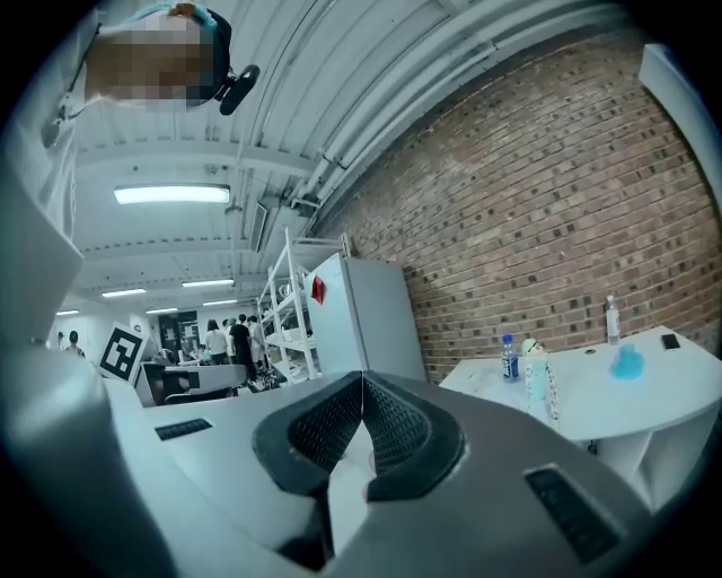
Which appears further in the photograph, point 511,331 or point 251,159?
point 251,159

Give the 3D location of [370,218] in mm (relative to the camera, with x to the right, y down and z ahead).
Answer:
(83, -656, 1518)

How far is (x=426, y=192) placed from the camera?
106.1cm

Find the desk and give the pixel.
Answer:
[666,394]

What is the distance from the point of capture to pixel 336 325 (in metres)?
0.93

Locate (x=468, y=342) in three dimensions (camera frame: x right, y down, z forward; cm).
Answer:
(66.6, 33.4, 93.6)

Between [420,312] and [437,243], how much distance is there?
0.50m

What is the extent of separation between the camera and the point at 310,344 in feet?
4.05

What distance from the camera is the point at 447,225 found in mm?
986

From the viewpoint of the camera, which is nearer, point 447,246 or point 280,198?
point 447,246

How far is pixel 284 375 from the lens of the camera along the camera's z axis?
6.754ft

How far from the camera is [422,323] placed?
1194 millimetres

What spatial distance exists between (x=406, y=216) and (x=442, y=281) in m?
0.56

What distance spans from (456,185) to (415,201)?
0.31m

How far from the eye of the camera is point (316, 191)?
176.1cm

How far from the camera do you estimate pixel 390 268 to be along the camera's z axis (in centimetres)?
113.8

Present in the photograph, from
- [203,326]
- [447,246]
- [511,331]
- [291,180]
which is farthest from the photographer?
[203,326]

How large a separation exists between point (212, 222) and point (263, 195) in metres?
1.01
